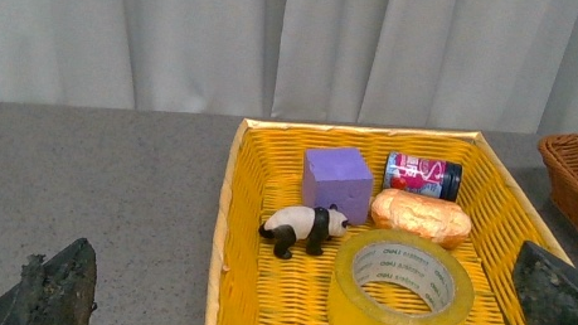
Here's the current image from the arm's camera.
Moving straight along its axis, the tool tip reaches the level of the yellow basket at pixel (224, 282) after 21 centimeters.
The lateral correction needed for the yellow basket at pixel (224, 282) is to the left.
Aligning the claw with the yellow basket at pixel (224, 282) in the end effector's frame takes 3 centimeters left and 20 centimeters down.
